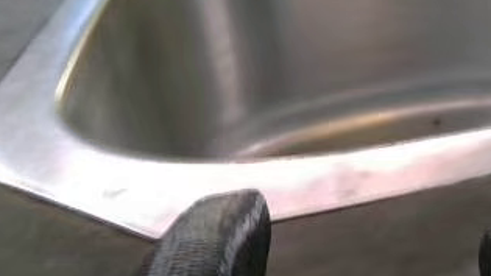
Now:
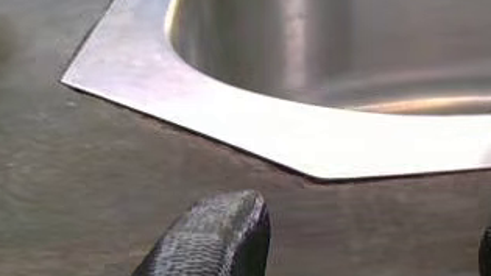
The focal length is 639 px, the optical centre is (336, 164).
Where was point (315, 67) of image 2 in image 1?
[252, 98]
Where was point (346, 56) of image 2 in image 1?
[283, 83]
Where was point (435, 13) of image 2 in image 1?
[366, 31]
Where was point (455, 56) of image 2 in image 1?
[391, 71]
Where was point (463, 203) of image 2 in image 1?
[282, 250]
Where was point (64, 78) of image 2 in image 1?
out of view
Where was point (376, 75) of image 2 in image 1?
[315, 98]
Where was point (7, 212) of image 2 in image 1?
out of view
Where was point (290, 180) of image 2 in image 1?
[132, 243]
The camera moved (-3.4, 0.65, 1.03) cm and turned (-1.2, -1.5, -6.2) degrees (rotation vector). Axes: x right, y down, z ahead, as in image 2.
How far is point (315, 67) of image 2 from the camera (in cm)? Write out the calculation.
Match in image 1: (252, 98)
Lens distortion: small
With the camera's turn undone = (252, 98) rotated by (1.2, 1.5, 6.2) degrees = (277, 77)
Shift in x = 277 - 315 = -38 px
Pixels from centre = 277 - 336 = -59 px
Depth = (focal length × move right - pixels from centre × move ahead) / shift = (639 × (-3.4) - (-59) × 1.03) / (-38) = (-2172.6 - (-60.77)) / (-38) = -2111.83 / (-38) = 55.6 cm
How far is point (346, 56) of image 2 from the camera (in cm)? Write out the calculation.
Match in image 1: (283, 83)
Lens distortion: small
With the camera's turn undone = (283, 83) rotated by (1.2, 1.5, 6.2) degrees = (309, 65)
Shift in x = 309 - 346 = -37 px
Pixels from centre = 309 - 336 = -27 px
Depth = (focal length × move right - pixels from centre × move ahead) / shift = (639 × (-3.4) - (-27) × 1.03) / (-37) = (-2172.6 - (-27.81)) / (-37) = -2144.79 / (-37) = 58.0 cm
